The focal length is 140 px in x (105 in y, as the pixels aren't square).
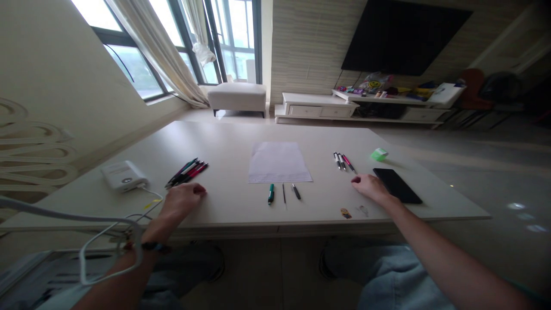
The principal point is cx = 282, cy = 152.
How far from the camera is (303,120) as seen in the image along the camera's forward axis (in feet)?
5.918

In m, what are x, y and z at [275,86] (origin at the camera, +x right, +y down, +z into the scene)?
(-0.098, -1.176, 1.836)

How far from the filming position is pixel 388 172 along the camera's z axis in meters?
0.508

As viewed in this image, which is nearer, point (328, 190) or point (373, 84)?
point (328, 190)

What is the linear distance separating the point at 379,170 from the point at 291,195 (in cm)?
36.8

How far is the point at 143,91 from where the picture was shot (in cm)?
133.2

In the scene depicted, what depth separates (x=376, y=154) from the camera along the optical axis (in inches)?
22.88

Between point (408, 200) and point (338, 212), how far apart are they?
0.236 m

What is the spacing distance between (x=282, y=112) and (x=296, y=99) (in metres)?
0.256

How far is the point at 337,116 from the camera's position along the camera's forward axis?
1.739 metres

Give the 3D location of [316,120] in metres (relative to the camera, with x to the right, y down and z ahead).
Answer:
(0.484, -0.591, 1.913)

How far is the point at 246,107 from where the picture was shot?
1698mm

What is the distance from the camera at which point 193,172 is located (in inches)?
17.46

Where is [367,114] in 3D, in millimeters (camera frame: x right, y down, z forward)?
(1158, -682, 1846)

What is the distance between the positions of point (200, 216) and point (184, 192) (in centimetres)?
10.5

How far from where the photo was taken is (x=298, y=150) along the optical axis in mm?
611

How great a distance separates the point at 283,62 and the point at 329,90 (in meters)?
0.774

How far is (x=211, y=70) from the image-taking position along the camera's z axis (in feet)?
7.007

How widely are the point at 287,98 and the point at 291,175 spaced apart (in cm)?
152.5
